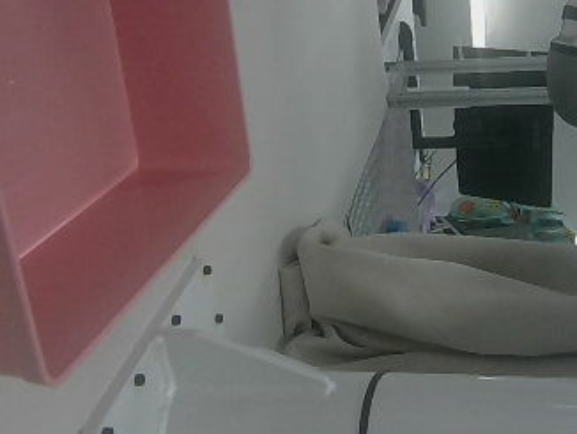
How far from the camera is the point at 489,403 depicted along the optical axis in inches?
26.14

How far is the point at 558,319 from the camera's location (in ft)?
3.101

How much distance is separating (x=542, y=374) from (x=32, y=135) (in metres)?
0.644

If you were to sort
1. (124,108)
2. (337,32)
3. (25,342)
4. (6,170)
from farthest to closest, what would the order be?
(337,32) → (124,108) → (6,170) → (25,342)

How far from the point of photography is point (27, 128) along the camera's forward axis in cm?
57.2

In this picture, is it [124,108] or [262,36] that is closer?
[124,108]

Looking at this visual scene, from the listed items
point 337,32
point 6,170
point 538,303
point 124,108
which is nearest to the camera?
point 6,170

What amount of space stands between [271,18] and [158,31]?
0.421 metres

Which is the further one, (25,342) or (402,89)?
(402,89)

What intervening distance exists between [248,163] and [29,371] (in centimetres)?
30.1

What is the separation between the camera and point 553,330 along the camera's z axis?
94.5 cm

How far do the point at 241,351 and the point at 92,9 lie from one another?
12.08 inches

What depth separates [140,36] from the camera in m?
0.659

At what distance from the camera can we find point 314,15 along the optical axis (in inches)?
49.53

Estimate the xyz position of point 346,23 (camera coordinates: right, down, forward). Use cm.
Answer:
(10.4, -34.9, 145.9)

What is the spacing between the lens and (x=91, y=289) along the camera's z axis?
1.709 feet

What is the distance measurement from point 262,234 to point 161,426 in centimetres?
32.5

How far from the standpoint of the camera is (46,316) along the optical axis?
49.5 cm

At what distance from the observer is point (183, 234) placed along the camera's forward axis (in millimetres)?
580

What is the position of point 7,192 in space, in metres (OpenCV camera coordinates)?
(-0.182, -0.017, 0.554)

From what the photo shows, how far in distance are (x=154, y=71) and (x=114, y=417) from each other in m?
0.272

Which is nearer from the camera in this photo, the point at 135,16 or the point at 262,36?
the point at 135,16

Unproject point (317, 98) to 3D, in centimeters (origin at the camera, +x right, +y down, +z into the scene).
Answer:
(4.5, -18.3, 125.1)
